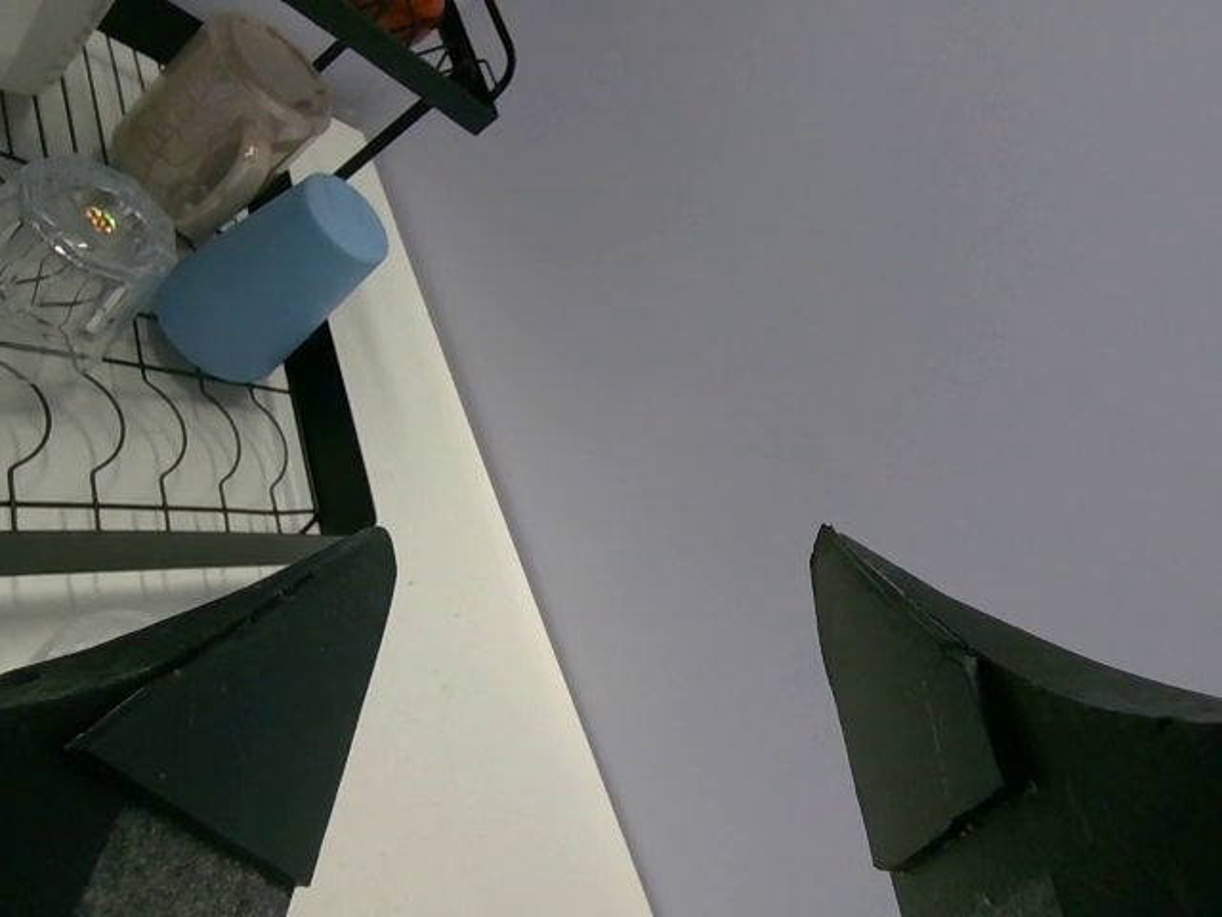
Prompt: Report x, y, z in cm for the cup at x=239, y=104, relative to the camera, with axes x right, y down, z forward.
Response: -23.2, -21.0, 44.5

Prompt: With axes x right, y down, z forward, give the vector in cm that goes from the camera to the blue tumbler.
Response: -21.9, -9.4, 43.7

